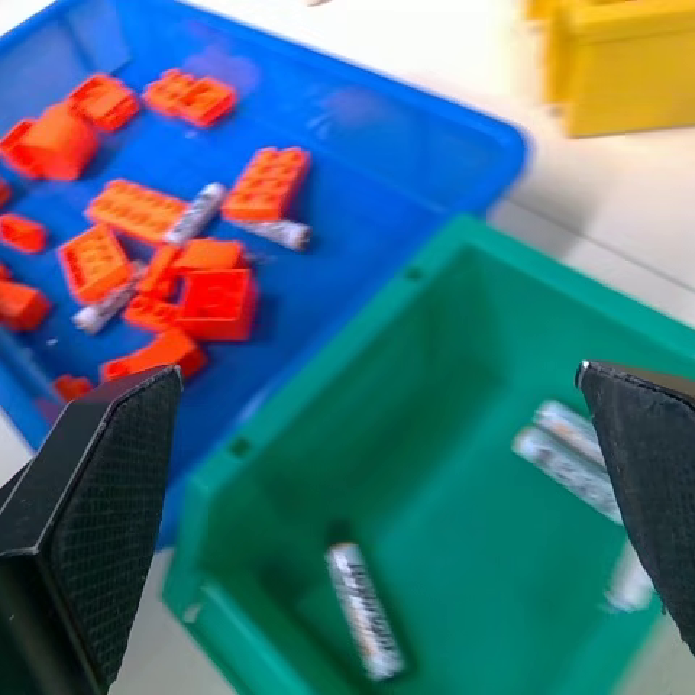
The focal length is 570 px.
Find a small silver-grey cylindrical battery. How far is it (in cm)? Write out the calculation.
Location: (354, 587)
Endpoints: (346, 617), (381, 603)
Size in pixels = sqrt((381 - 346)^2 + (617 - 603)^2) = 38 px
Real size: about 1.3 cm
Depth = focal length * real size / size in pixels = 570 * 1.3 / 38 = 19.5 cm
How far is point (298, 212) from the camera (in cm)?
31.7
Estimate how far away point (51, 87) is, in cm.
40.4
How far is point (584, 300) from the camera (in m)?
0.181
